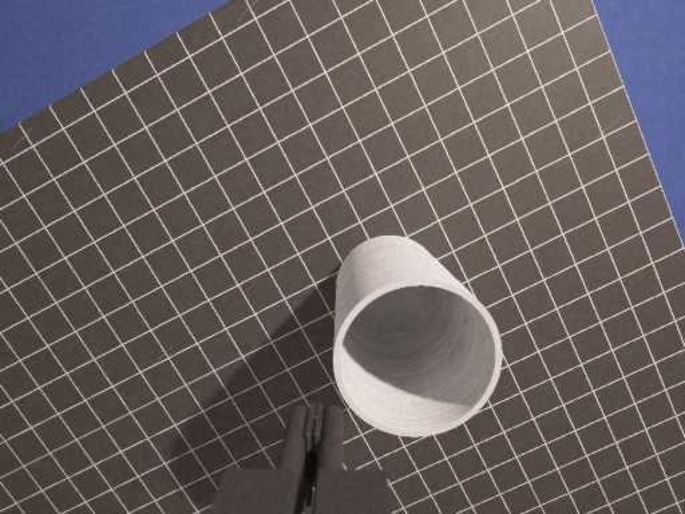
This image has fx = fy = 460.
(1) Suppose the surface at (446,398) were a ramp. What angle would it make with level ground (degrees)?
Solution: 90
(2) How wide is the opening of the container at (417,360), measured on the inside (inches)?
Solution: 2.8
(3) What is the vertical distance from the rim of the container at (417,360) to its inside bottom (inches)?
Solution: 4.8
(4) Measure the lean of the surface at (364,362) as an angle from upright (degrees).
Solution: 0
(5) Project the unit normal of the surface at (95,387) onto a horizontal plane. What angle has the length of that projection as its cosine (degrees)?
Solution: 90
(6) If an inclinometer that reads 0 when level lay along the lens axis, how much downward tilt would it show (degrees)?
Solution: 78
